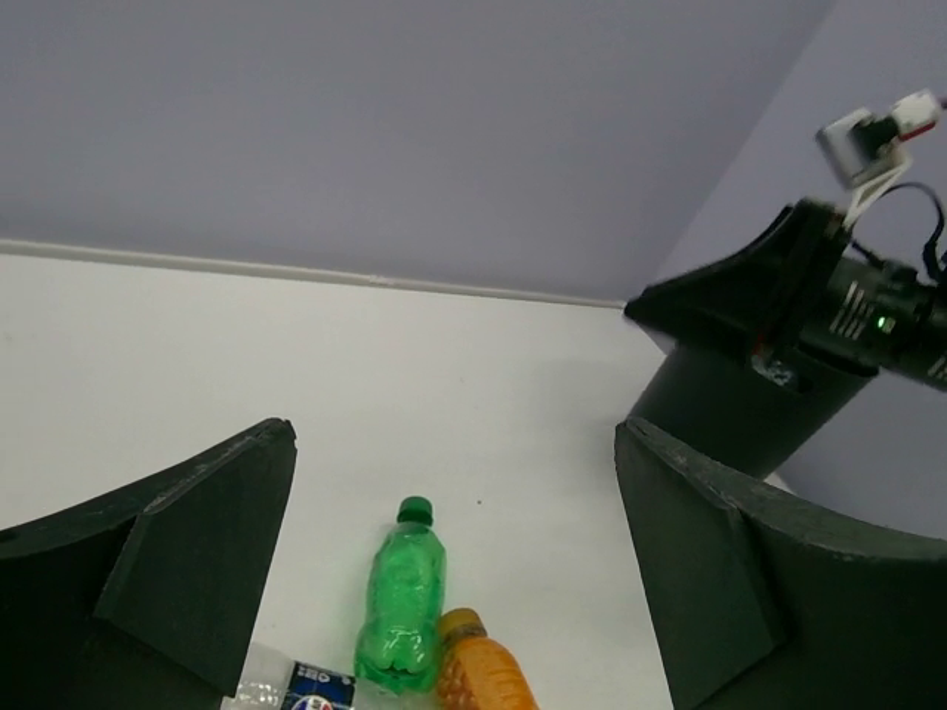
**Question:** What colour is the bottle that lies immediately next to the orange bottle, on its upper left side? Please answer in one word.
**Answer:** Green

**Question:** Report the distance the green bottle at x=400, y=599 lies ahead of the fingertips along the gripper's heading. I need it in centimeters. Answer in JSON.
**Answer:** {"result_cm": 5.2}

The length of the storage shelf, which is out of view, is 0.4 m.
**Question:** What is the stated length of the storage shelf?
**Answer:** The stated length of the storage shelf is 0.4 m.

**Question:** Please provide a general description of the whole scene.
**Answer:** Three plastic bottles, one green, one orange and one clear with a dark blue label, lie on a white surface near the bottom of the view. Two dark gripper fingers extend from the lower left and lower right, and a black device with cables is visible at the upper right. A plain grey wall forms the background.

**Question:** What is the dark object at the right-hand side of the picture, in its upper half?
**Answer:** A black robotic device with cables

